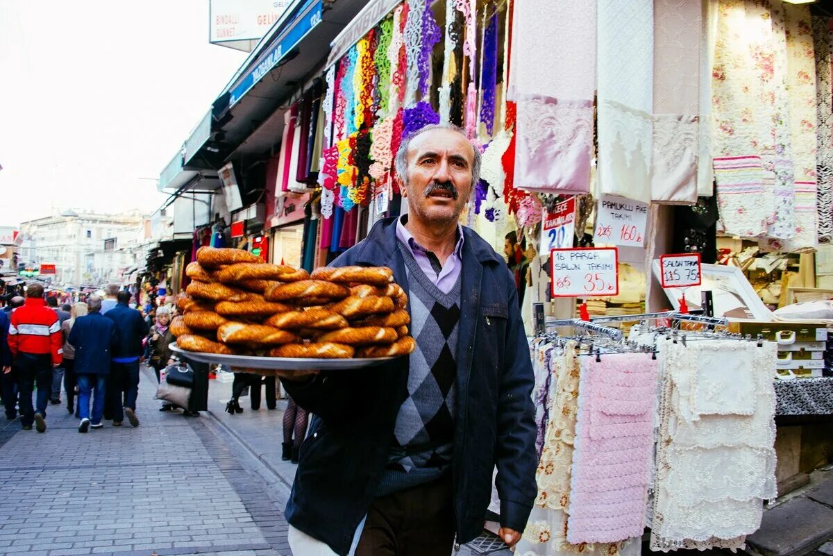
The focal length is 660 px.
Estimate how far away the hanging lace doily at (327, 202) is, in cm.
745.7
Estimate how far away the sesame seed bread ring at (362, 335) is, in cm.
172.9
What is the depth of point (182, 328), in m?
1.84
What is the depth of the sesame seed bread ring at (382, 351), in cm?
179.0
